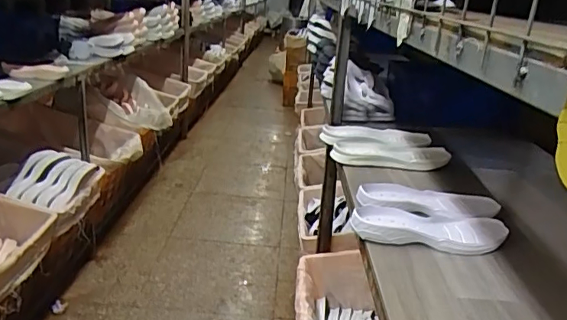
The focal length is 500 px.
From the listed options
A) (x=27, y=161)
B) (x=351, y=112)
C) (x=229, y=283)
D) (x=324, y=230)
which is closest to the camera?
(x=351, y=112)

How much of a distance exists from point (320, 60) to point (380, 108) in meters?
0.866

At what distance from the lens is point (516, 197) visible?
116.1cm

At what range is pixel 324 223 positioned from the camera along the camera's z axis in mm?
1793

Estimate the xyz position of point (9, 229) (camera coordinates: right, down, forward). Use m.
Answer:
(-1.016, 0.257, 1.838)

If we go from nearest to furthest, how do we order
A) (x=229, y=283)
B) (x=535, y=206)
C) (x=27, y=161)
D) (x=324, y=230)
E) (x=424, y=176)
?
1. (x=535, y=206)
2. (x=424, y=176)
3. (x=324, y=230)
4. (x=27, y=161)
5. (x=229, y=283)

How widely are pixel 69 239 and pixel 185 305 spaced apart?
1.883 feet

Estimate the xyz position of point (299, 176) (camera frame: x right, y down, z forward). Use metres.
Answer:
(0.080, 0.080, 2.409)

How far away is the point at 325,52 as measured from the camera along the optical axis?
238.3 centimetres

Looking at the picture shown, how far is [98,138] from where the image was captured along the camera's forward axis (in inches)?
108.91

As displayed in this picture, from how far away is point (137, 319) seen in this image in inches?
83.31

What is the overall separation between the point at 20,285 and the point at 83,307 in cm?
57.2

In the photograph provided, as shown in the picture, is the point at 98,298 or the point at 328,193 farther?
the point at 98,298

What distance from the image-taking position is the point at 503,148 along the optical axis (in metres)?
1.475

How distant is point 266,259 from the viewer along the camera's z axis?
2.653 meters

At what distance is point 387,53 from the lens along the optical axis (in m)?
2.576

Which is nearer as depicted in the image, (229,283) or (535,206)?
(535,206)

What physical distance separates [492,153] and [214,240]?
167.3 cm

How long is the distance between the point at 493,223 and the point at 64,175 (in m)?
1.596

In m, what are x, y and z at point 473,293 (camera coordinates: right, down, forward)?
(0.286, 0.201, 0.747)

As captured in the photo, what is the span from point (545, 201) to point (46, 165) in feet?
5.848

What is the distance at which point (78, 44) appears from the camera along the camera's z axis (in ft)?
7.793
